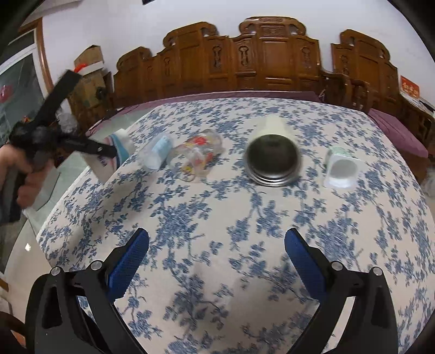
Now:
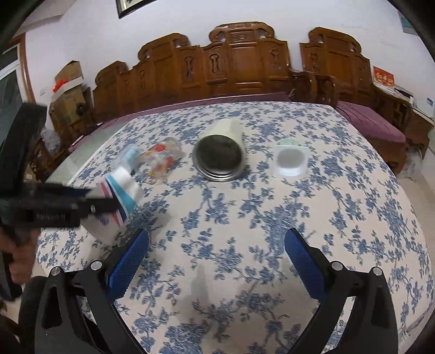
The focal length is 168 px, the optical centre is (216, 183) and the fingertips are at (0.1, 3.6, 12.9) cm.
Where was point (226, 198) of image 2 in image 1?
[278, 207]
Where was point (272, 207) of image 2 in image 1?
[325, 221]
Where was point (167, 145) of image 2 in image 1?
[208, 138]
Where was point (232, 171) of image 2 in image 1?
[283, 176]
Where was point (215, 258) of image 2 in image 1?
[268, 277]
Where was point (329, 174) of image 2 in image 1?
[372, 188]
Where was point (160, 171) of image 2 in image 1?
[199, 168]
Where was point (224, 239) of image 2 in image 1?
[278, 255]
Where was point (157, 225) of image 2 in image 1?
[198, 233]
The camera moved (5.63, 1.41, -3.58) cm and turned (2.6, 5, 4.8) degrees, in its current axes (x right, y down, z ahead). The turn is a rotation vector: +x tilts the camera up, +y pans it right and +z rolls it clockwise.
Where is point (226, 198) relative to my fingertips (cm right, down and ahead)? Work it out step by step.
Same point in image 1: (278, 207)
Lens distortion: too large to triangulate
Depth ≈ 27.3 cm
Right of the camera = (x - centre x) · depth / focal length = (226 - 216) · 27.3 / 168 = 1.6 cm
Down from the camera = (y - centre y) · depth / focal length = (198 - 183) · 27.3 / 168 = 2.4 cm
From the fingertips = (right, down, depth) - fingertips = (1.6, 2.4, 27.3) - (0.1, 3.6, 12.9) = (1.5, -1.2, 14.4) cm
If I closed now, would that point be between the fingertips? no
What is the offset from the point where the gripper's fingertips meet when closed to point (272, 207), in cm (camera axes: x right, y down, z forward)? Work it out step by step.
Same point in image 1: (325, 221)
Lens distortion: too large to triangulate
Depth ≈ 24.4 cm
Right of the camera ≈ 8.4 cm
Down from the camera ≈ 3.7 cm
From the fingertips = (right, down, depth) - fingertips = (8.4, 3.7, 24.4) - (0.1, 3.6, 12.9) = (8.3, 0.1, 11.5) cm
If I closed now, would that point be between the fingertips? no
